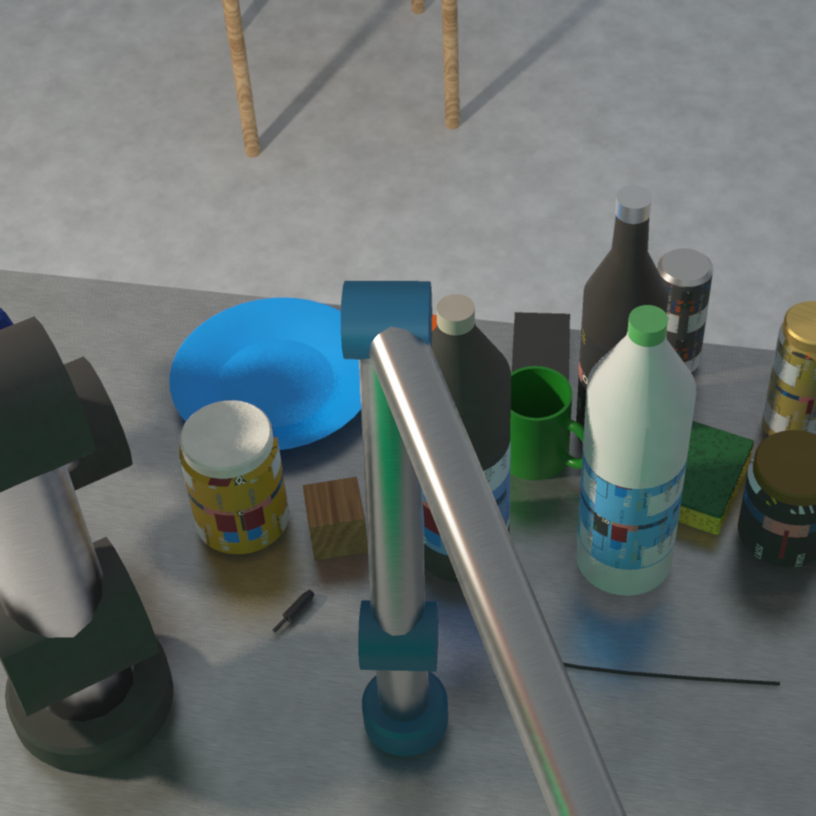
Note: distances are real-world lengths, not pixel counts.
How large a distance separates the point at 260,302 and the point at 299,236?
1146 millimetres

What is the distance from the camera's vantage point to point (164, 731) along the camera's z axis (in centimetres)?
135.0

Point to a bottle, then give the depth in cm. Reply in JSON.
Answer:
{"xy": [634, 459], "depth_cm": 127.7}

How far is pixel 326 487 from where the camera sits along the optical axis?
1454 millimetres

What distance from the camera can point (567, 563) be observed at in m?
1.45

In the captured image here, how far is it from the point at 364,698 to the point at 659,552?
0.29 m

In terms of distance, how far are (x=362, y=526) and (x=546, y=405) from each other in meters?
0.23

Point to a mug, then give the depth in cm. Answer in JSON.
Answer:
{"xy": [541, 436], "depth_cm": 146.5}

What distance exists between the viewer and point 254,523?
1.44m

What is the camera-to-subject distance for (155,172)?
9.588 ft

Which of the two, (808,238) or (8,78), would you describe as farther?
(8,78)

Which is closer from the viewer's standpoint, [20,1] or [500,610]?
[500,610]

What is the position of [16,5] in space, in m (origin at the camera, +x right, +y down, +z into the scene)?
(-0.820, -0.844, 3.300)

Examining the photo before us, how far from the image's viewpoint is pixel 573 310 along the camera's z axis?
2.64 metres

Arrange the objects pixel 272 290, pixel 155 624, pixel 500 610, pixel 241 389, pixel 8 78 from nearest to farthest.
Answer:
pixel 500 610 < pixel 155 624 < pixel 241 389 < pixel 272 290 < pixel 8 78

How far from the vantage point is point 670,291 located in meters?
1.51

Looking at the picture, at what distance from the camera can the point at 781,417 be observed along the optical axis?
1.50 meters

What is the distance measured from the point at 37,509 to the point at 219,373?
0.50m

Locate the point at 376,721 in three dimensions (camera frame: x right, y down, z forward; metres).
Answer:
(-0.026, 0.261, 1.308)
